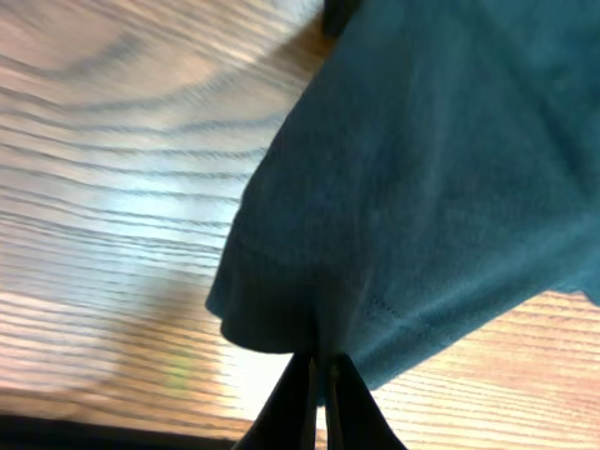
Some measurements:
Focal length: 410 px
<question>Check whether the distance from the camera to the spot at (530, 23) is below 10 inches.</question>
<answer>yes</answer>
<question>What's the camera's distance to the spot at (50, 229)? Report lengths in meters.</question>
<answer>Maybe 0.169 meters.</answer>
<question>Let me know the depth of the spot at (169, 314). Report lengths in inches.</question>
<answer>It's 7.7 inches away.</answer>
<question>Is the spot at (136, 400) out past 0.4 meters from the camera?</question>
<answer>no</answer>
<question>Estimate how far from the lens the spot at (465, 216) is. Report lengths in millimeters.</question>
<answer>Roughly 172 millimeters.</answer>
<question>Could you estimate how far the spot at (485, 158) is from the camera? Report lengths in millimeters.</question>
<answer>Close to 165 millimeters.</answer>
